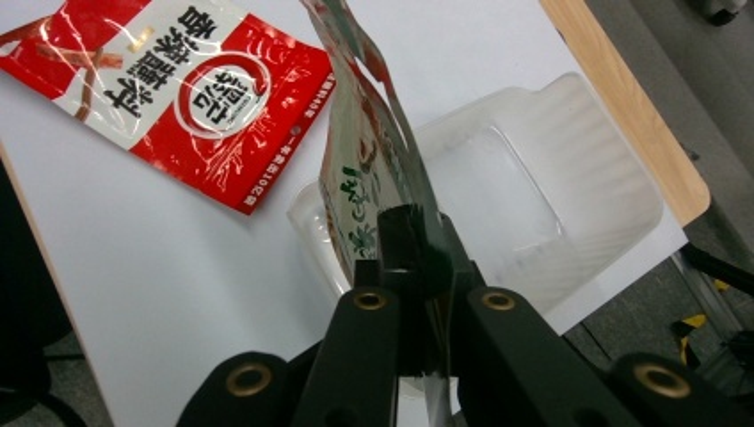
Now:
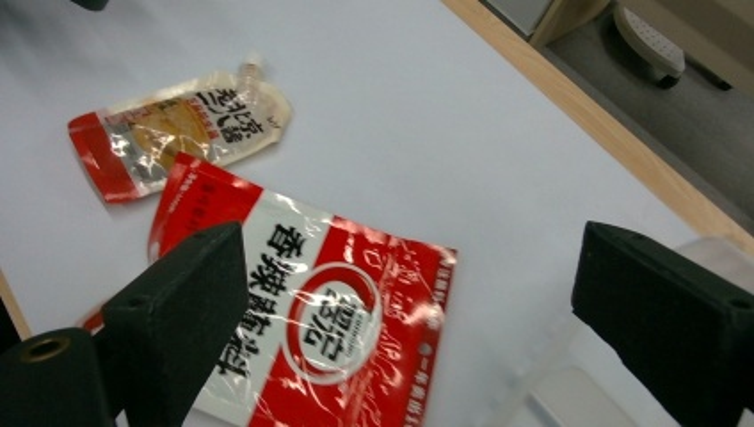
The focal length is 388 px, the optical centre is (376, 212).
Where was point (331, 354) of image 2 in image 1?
[215, 118]
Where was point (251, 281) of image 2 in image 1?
[156, 46]
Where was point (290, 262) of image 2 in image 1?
[197, 41]
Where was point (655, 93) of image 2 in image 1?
[703, 29]
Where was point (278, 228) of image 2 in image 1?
[191, 10]
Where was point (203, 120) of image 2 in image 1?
out of view
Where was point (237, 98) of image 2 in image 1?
out of view
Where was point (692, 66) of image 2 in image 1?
out of view
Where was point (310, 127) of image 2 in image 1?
out of view
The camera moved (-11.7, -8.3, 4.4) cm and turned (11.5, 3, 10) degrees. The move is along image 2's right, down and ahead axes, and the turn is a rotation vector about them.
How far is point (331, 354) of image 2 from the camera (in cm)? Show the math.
Same point in image 1: (215, 118)
Lens distortion: small
With the camera's turn undone = (215, 118) rotated by (-11.5, -3, -10) degrees = (187, 227)
Disparity in x = 187 - 331 = -144 px
Pixels from centre = 187 - 376 = -189 px
Depth = (focal length * move right - pixels from centre * move ahead) / disparity = (388 * (-11.7) - (-189) * 4.4) / (-144) = (-4539.6 - (-831.6)) / (-144) = -3708 / (-144) = 25.8 cm
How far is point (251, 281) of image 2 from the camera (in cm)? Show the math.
Same point in image 1: (156, 46)
Lens distortion: small
With the camera's turn undone = (156, 46) rotated by (-11.5, -3, -10) degrees = (122, 168)
Disparity in x = 122 - 251 = -129 px
Pixels from centre = 122 - 376 = -254 px
Depth = (focal length * move right - pixels from centre * move ahead) / disparity = (388 * (-11.7) - (-254) * 4.4) / (-129) = (-4539.6 - (-1117.6)) / (-129) = -3422 / (-129) = 26.5 cm
